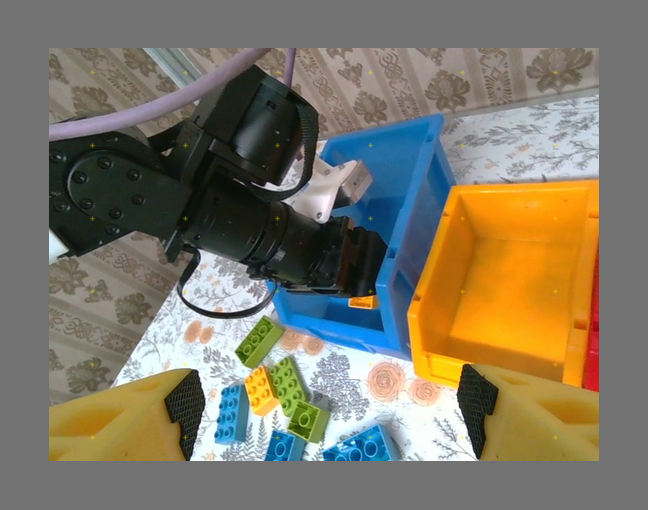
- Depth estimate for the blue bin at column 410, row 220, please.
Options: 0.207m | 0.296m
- 0.296m
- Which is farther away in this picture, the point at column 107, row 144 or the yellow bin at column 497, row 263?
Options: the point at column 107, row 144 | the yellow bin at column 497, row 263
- the yellow bin at column 497, row 263
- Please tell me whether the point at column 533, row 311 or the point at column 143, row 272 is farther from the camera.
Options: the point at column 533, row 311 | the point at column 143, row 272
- the point at column 143, row 272
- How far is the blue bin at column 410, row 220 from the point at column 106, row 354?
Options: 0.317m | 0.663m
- 0.663m
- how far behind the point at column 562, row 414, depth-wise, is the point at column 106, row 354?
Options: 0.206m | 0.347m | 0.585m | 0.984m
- 0.585m
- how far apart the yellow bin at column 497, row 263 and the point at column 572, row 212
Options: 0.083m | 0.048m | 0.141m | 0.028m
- 0.083m
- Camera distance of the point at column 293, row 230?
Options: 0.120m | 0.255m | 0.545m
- 0.255m
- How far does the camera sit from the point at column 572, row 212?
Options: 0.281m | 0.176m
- 0.281m
